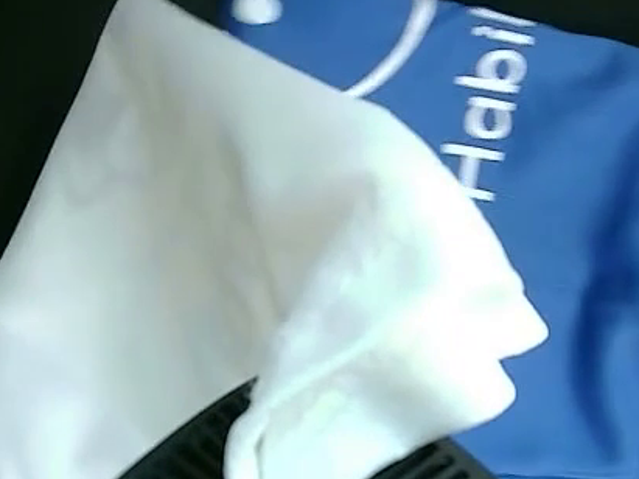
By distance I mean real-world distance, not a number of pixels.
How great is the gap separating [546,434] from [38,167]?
198 millimetres

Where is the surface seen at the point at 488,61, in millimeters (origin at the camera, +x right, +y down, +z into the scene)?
(60, -62, 248)

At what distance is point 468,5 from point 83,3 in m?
0.130

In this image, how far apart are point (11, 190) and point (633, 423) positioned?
23.3 cm

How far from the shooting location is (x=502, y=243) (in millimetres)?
248

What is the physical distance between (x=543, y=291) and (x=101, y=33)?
172 mm

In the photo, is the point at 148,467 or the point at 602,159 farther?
the point at 602,159

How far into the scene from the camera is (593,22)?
26.1 cm

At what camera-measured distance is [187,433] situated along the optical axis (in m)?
0.109

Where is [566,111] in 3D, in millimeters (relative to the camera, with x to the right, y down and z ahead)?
(89, -46, 252)

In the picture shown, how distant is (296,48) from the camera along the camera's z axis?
23.4cm

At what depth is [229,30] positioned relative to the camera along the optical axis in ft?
0.773

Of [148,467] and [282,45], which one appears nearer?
[148,467]

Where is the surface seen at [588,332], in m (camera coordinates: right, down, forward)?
(0.100, 0.034, 0.253)

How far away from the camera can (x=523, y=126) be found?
0.249 metres

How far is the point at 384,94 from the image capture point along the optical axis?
9.44 inches

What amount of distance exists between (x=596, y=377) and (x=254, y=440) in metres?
0.187

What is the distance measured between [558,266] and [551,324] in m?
0.021

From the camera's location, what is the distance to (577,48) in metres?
0.253

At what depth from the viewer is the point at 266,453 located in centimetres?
10.7
